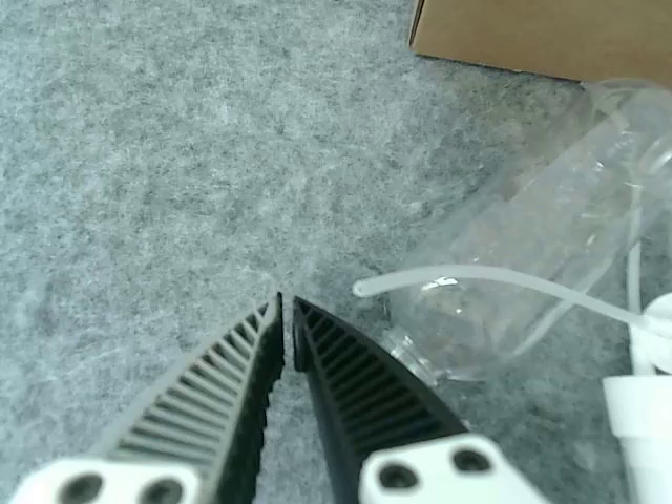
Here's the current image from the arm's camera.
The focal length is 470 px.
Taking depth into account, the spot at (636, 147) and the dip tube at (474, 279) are 7cm apart.
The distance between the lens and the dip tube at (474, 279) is 15cm.
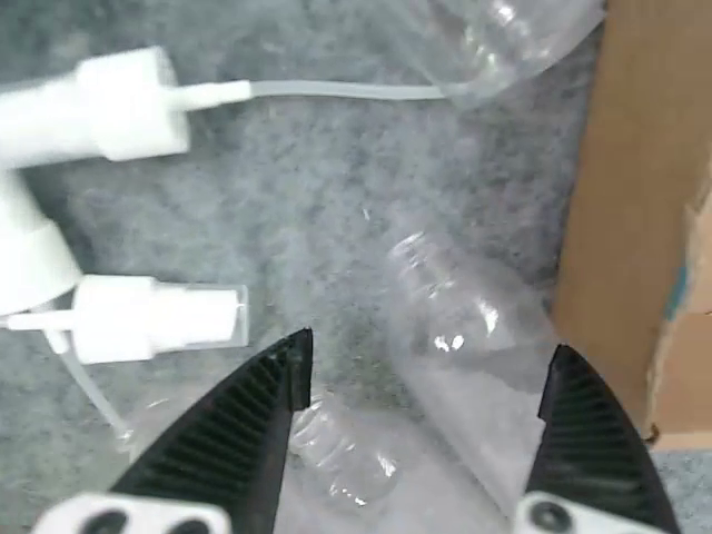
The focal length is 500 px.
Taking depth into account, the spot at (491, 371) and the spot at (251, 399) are 10cm apart.
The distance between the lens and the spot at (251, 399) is 11cm.
